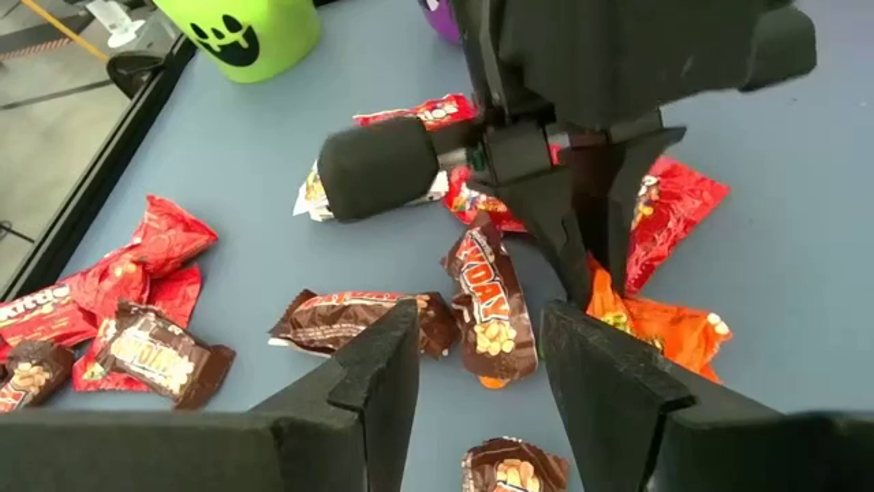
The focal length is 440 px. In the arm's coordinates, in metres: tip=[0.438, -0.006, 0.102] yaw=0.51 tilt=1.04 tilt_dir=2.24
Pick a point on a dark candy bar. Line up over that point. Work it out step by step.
Dark candy bar: at (499, 354)
Going straight down, the gripper lands at: (528, 440)
Offset right in the picture ≈ -0.006 m
Offset up in the picture ≈ 0.028 m
Picture right, in the arm's axes = (cos(yaw), sin(yaw)) = (cos(0.51), sin(0.51)) = (0.873, 0.488)
Picture up, in the arm's axes = (-sin(yaw), cos(yaw)) = (-0.488, 0.873)
Move = offset right * picture right + offset up * picture up = -0.006 * (0.873, 0.488) + 0.028 * (-0.488, 0.873) = (-0.019, 0.022) m
New position = tip + move = (0.438, -0.006) + (-0.019, 0.022) = (0.419, 0.016) m
Distance to move = sqrt((-0.019)^2 + 0.022^2) = 0.029 m
Already lined up (within 0.02 m)? 0.029 >= 0.02, so no
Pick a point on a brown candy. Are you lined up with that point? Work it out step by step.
Brown candy: at (505, 465)
Going straight down, the gripper lands at: (528, 440)
Offset right in the picture ≈ -0.008 m
Offset up in the picture ≈ -0.014 m
Picture right, in the arm's axes = (cos(yaw), sin(yaw)) = (cos(0.51), sin(0.51)) = (0.873, 0.488)
Picture up, in the arm's axes = (-sin(yaw), cos(yaw)) = (-0.488, 0.873)
Move = offset right * picture right + offset up * picture up = -0.008 * (0.873, 0.488) + (-0.014) * (-0.488, 0.873) = (0.000, -0.016) m
New position = tip + move = (0.438, -0.006) + (0.000, -0.016) = (0.438, -0.022) m
Distance to move = sqrt(0.000^2 + (-0.016)^2) = 0.016 m
Lined up (within 0.02 m)? 0.016 < 0.02, so yes
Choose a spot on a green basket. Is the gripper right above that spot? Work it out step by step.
Green basket: at (256, 34)
Going straight down, the gripper lands at: (528, 440)
Offset right in the picture ≈ -0.190 m
Offset up in the picture ≈ 0.336 m
Picture right, in the arm's axes = (cos(yaw), sin(yaw)) = (cos(0.51), sin(0.51)) = (0.873, 0.488)
Picture up, in the arm's axes = (-sin(yaw), cos(yaw)) = (-0.488, 0.873)
Move = offset right * picture right + offset up * picture up = -0.190 * (0.873, 0.488) + 0.336 * (-0.488, 0.873) = (-0.330, 0.201) m
New position = tip + move = (0.438, -0.006) + (-0.330, 0.201) = (0.108, 0.195) m
Distance to move = sqrt((-0.330)^2 + 0.201^2) = 0.386 m
Lined up (within 0.02 m)? 0.386 >= 0.02, so no
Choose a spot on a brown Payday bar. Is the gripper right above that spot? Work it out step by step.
Brown Payday bar: at (150, 350)
Going straight down, the gripper lands at: (528, 440)
Offset right in the picture ≈ -0.203 m
Offset up in the picture ≈ 0.056 m
Picture right, in the arm's axes = (cos(yaw), sin(yaw)) = (cos(0.51), sin(0.51)) = (0.873, 0.488)
Picture up, in the arm's axes = (-sin(yaw), cos(yaw)) = (-0.488, 0.873)
Move = offset right * picture right + offset up * picture up = -0.203 * (0.873, 0.488) + 0.056 * (-0.488, 0.873) = (-0.205, -0.050) m
New position = tip + move = (0.438, -0.006) + (-0.205, -0.050) = (0.233, -0.056) m
Distance to move = sqrt((-0.205)^2 + (-0.050)^2) = 0.211 m
Lined up (within 0.02 m)? 0.211 >= 0.02, so no
